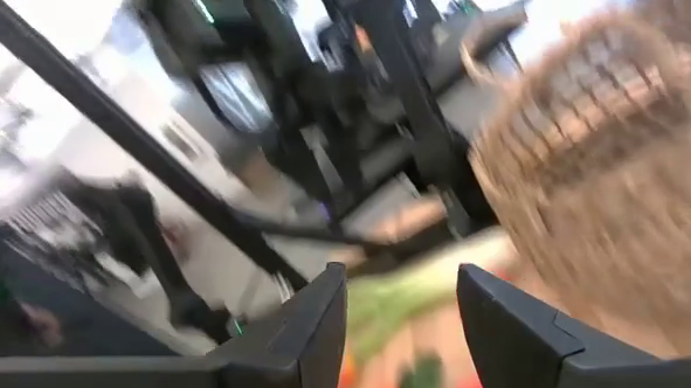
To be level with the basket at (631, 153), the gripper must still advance 136 mm.
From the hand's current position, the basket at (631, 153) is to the right.
